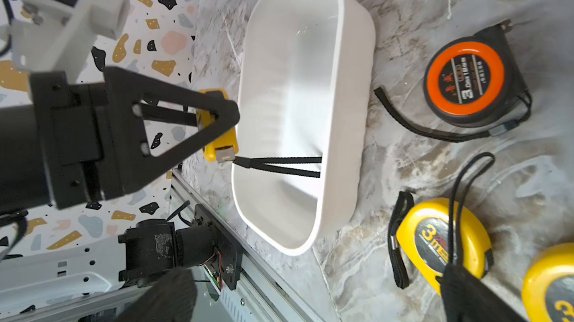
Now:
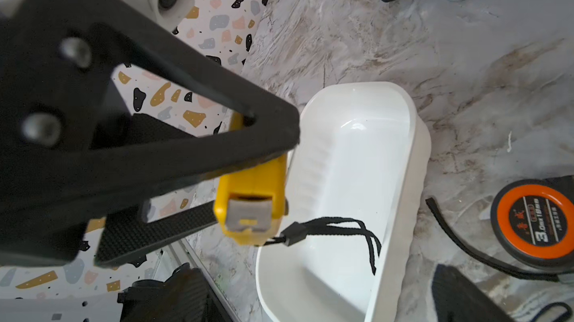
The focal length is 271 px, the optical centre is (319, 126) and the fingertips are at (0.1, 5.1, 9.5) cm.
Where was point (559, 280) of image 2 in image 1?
[490, 134]
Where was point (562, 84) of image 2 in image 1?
out of view
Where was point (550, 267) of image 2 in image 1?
[478, 122]
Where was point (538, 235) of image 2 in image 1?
[464, 93]
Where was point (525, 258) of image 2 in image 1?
[456, 120]
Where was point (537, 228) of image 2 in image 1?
[463, 87]
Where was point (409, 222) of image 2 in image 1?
[358, 116]
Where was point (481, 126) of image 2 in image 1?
out of view
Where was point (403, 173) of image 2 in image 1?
[337, 67]
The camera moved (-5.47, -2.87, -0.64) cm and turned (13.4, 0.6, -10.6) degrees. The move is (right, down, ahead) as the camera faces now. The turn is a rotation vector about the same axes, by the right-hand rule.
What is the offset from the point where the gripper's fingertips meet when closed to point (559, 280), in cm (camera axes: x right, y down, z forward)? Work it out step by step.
Match in image 1: (490, 134)
Lens distortion: small
With the camera's turn undone = (490, 134) rotated by (-13.4, -0.6, 10.6) degrees = (484, 232)
Shift in x = 484 − 559 = -75 px
Pixels from centre = 484 − 319 = 165 px
Depth = (focal length × move right − pixels from centre × move ahead) ÷ shift = (271 × (-5.47) − 165 × (-0.64)) ÷ (-75) = (-1482.37 − (-105.6)) ÷ (-75) = -1376.77 ÷ (-75) = 18.4 cm
Right of the camera ≈ 16.4 cm
Down from the camera ≈ 9.8 cm
Offset = (right, down, depth) − fingertips = (16.4, 9.8, 18.4) − (0.1, 5.1, 9.5) = (16.3, 4.7, 8.9) cm
Between the fingers? no
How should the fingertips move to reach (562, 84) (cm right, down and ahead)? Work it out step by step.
Match in image 1: out of view, so can't triangulate
Depth by eye ≈ 22.3 cm
Right of the camera ≈ 20.1 cm
Down from the camera ≈ -3.3 cm
Offset = (right, down, depth) − fingertips = (20.1, -3.3, 22.3) − (0.1, 5.1, 9.5) = (20.0, -8.4, 12.8) cm
Between the fingers? no
